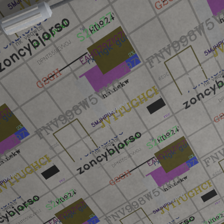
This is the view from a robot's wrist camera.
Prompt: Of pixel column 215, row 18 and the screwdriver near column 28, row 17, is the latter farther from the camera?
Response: No.

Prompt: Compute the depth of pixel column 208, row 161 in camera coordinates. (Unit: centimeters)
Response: I'd estimate 31.5cm.

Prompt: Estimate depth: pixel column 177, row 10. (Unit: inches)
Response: 10.1in or so.

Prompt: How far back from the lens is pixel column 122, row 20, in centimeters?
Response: 25.3cm, roughly.

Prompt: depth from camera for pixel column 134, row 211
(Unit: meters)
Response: I'd estimate 0.324m.

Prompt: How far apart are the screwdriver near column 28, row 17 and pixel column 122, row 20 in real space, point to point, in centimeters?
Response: Roughly 9.5cm in a straight line.

